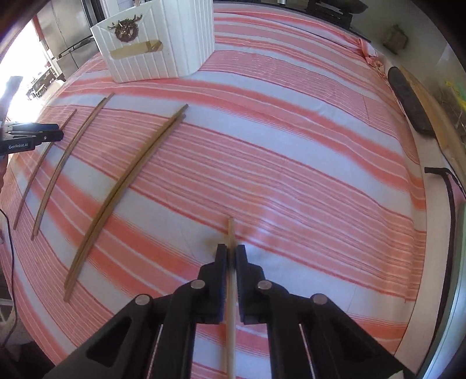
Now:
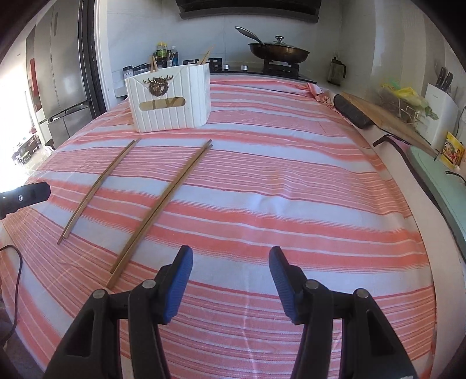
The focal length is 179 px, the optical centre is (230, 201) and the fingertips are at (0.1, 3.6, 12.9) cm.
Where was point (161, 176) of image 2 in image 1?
[110, 169]
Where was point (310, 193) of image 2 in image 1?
[298, 242]
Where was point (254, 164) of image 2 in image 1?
[233, 163]
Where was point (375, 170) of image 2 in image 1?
[411, 212]
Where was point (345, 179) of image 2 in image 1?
[364, 219]
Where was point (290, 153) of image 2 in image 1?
[300, 147]
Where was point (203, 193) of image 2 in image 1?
[145, 210]
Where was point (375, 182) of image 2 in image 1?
[402, 236]
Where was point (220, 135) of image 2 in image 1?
[206, 96]
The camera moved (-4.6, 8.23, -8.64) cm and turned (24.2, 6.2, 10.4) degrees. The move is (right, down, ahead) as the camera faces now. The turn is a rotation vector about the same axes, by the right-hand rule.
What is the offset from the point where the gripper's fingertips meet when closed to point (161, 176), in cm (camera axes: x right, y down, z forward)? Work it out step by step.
In image 1: (110, 169)
Lens distortion: large, but it has little effect on this depth
Corrected for the turn = (110, 169) rotated by (-24.2, -6.2, -10.4) degrees = (76, 274)
Disparity in y = 274 - 176 = 98 px
Pixels from centre = 274 - 201 = 73 px
Depth = (focal length * move down - pixels from centre * move ahead) / disparity = (179 * 8.23 - 73 * (-8.64)) / 98 = (1473.17 - (-630.72)) / 98 = 2103.89 / 98 = 21.5 cm
Right of the camera ≈ -8.7 cm
Down from the camera ≈ -3.2 cm
From the fingertips = (right, down, depth) - fingertips = (-8.7, -3.2, 21.5) - (0.1, 3.6, 12.9) = (-8.8, -6.8, 8.6) cm
Would closing now pinch that exact spot? no
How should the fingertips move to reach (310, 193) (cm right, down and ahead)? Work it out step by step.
In image 1: (298, 242)
Lens distortion: small
Corrected for the turn = (298, 242) rotated by (-24.2, -6.2, -10.4) degrees = (302, 317)
Disparity in y = 317 - 193 = 124 px
Pixels from centre = 317 - 201 = 116 px
Depth = (focal length * move down - pixels from centre * move ahead) / disparity = (179 * 8.23 - 116 * (-8.64)) / 124 = (1473.17 - (-1002.24)) / 124 = 2475.41 / 124 = 20.0 cm
Right of the camera ≈ 9.6 cm
Down from the camera ≈ -1.0 cm
From the fingertips = (right, down, depth) - fingertips = (9.6, -1.0, 20.0) - (0.1, 3.6, 12.9) = (9.5, -4.6, 7.1) cm
Would closing now pinch that exact spot? no
